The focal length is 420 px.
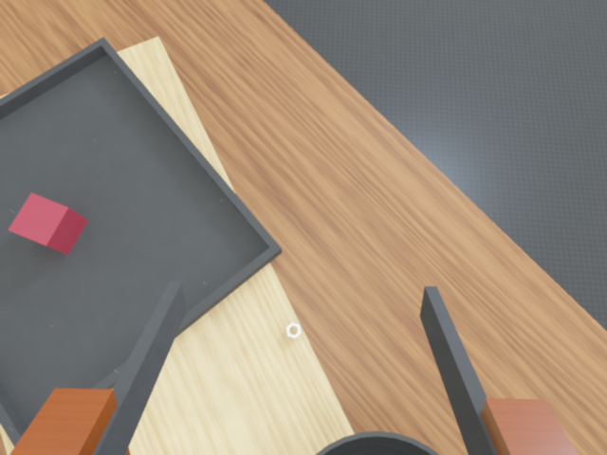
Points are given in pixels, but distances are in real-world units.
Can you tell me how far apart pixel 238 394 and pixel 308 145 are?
0.20m

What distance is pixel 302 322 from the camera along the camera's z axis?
313mm

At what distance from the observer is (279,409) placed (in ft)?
0.97

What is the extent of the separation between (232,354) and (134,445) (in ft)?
0.29

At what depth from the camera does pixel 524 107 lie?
52.14 inches

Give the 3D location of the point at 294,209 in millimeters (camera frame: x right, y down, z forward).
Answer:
(-7, -14, 337)

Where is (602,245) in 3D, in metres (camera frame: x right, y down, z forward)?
(0.859, 0.053, 1.204)

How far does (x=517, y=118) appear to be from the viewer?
131.3 cm

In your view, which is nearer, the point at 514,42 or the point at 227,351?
the point at 227,351

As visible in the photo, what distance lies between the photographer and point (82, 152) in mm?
342

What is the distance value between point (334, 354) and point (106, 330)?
16.6 cm

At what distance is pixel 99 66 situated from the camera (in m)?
0.36

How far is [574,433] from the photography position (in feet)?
0.97

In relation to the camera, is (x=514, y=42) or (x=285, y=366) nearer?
(x=285, y=366)

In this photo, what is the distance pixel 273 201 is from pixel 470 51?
1311 millimetres

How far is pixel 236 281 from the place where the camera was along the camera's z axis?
0.30 meters

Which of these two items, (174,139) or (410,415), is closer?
(410,415)
